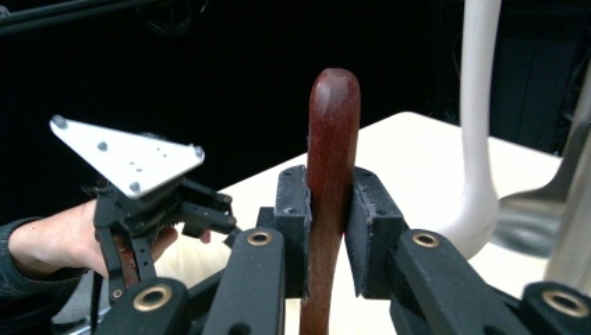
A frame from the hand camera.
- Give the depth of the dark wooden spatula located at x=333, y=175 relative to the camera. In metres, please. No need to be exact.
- ~0.09 meters
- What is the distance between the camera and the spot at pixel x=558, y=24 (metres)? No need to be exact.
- ~1.01 meters
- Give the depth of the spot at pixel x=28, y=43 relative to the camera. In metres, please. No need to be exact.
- ~0.78 meters
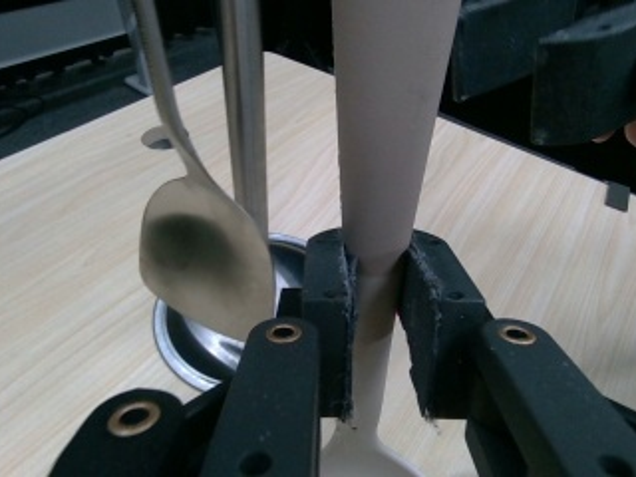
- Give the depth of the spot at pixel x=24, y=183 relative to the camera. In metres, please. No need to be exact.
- ~0.41 meters
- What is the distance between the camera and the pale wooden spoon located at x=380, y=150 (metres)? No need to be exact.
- ~0.07 meters
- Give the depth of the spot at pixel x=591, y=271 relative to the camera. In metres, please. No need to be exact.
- ~0.37 meters
